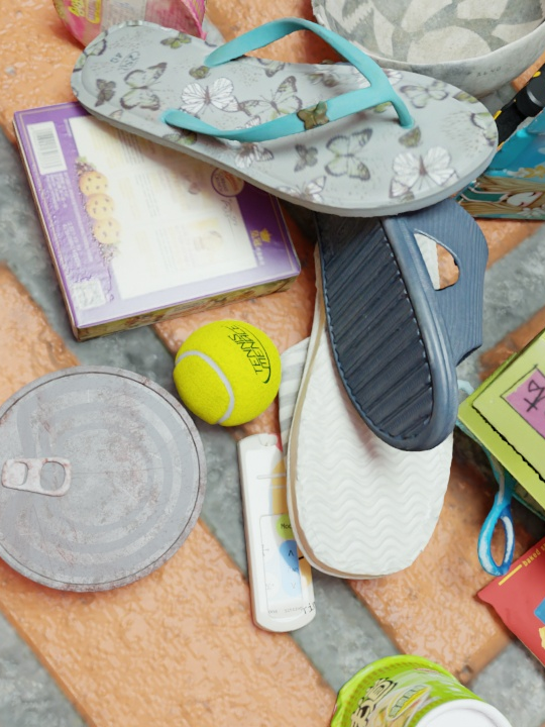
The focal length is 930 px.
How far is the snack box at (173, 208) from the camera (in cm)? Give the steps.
Edges: (52, 257), (277, 201)
True size ≈ 15.0 cm
Size in the image = √((277 − 52)² + (257 − 201)²) = 232 px
Distance = focal length × true size ÷ size in the image = 930 × 15.0 ÷ 232 = 60.1 cm
